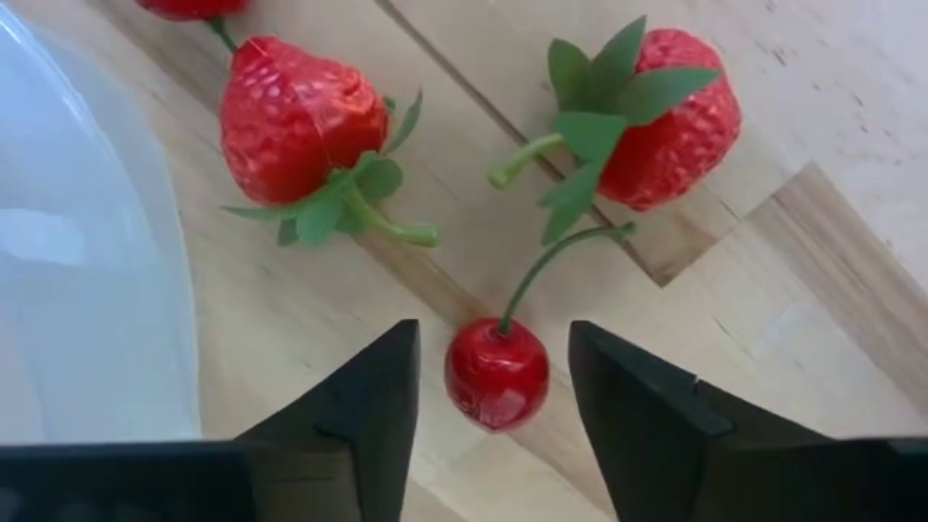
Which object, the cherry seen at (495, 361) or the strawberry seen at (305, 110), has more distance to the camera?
the cherry
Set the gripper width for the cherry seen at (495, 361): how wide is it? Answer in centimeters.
2.4 centimeters
